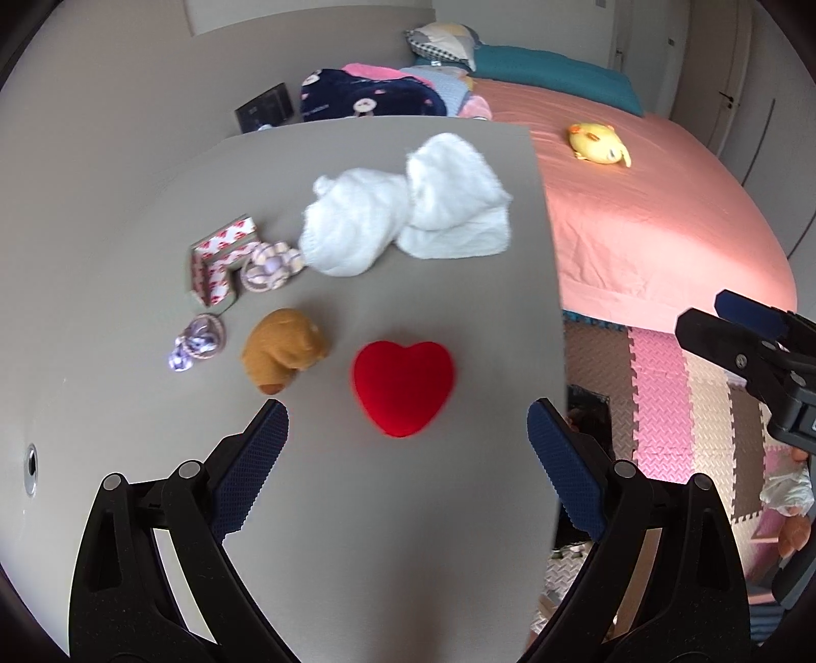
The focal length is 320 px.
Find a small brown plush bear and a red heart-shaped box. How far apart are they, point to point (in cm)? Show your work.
Small brown plush bear: at (283, 350), depth ~ 14.3 cm
Red heart-shaped box: at (403, 386), depth ~ 13.8 cm
Difference in the image plane ~ 6.0 cm
Depth difference = 14.3 - 13.8 = 0.5 cm
Total distance = sqrt(difference in the image plane**2 + depth difference**2) = sqrt(6.0**2 + 0.5**2) = 6.0 cm
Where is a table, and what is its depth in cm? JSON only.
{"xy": [153, 280], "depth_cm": 22.2}
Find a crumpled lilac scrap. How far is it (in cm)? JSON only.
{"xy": [197, 345], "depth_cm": 16.2}
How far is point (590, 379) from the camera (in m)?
0.890
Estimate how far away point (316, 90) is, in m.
0.494
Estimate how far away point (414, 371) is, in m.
0.139
